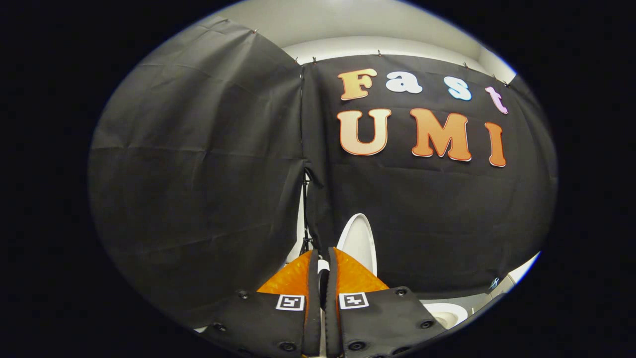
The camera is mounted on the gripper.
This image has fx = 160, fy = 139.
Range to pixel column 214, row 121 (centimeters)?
53.2 cm.
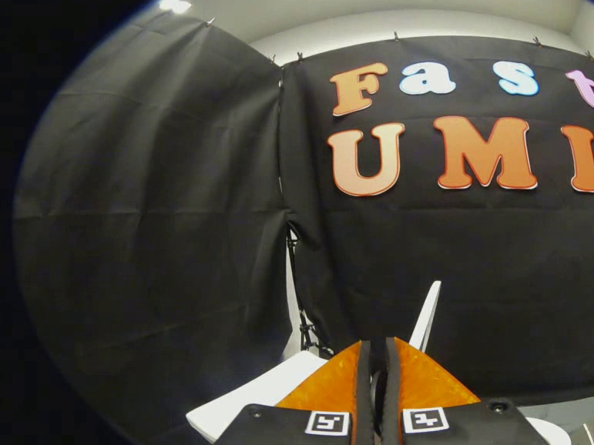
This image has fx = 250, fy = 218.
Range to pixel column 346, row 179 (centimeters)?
108.3 cm.
